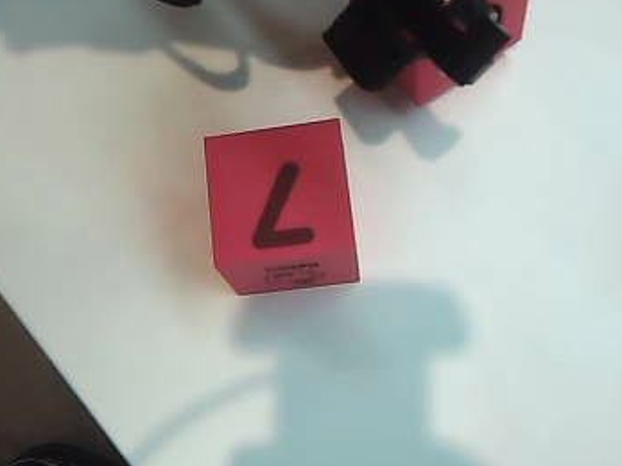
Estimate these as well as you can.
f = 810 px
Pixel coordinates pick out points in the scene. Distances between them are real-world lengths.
The straight-line distance between point (544, 47) and point (391, 223) is 10 cm.
Between point (457, 119) and point (33, 429), the one that comes first in depth is point (457, 119).
The 3D distance between point (33, 429) and point (457, 119) comes to 91 cm.
